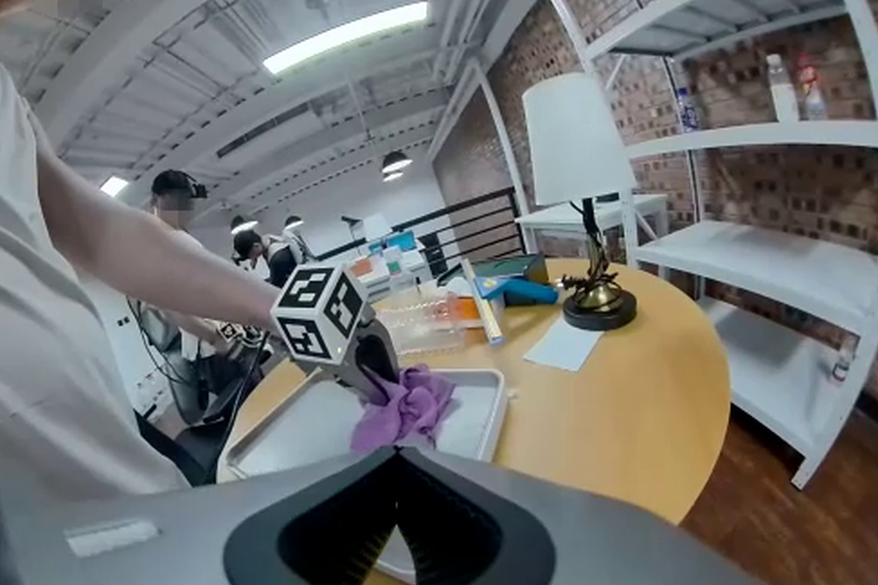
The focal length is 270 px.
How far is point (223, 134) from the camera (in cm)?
233.0
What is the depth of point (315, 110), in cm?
287.6
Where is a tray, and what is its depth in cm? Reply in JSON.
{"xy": [288, 431], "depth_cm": 41.8}
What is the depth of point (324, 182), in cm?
471.4
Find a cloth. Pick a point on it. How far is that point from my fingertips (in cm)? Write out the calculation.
Where the fingertips would meet: at (387, 444), depth ≈ 10.7 cm
Cloth: at (409, 404), depth ≈ 34.7 cm
Forward = object depth − fingertip depth = 34.7 − 10.7 = 24.0 cm
Right of the fingertips ≈ 1.3 cm
Down from the fingertips ≈ 6.2 cm
Distance = √(forward² + right² + down²) = √(24.0² + 1.3² + 6.2²) = 24.8 cm
